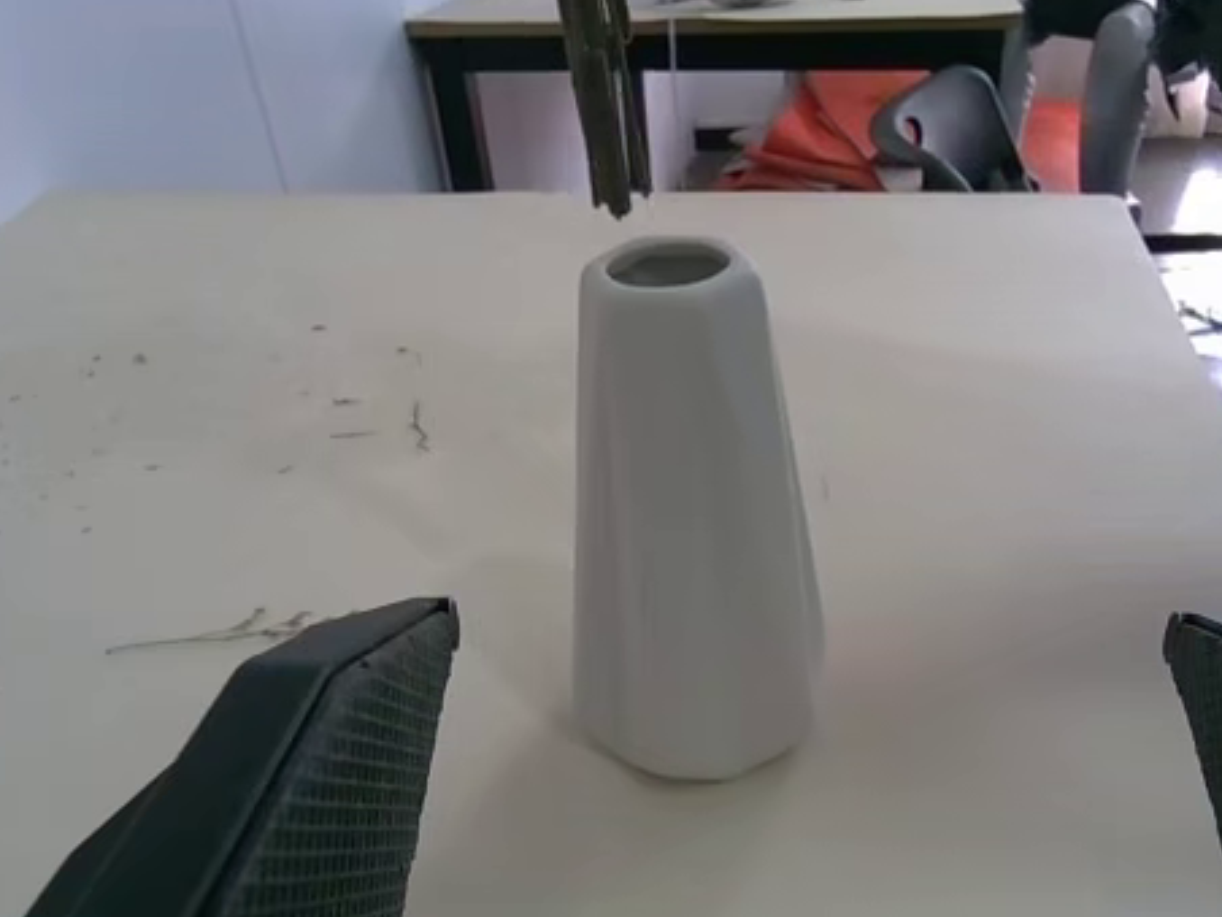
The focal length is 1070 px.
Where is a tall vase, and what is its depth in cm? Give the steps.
Location: (696, 609)
Opposite edges: (696, 778), (705, 242)
Apparent size = sqrt((705 - 696)^2 + (778 - 242)^2) = 536 px
Actual size: about 13.9 cm
Depth = focal length * actual size / apparent size = 1070 * 13.9 / 536 = 27.7 cm
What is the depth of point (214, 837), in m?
0.062
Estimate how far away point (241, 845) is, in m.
0.062
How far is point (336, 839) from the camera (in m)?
0.073
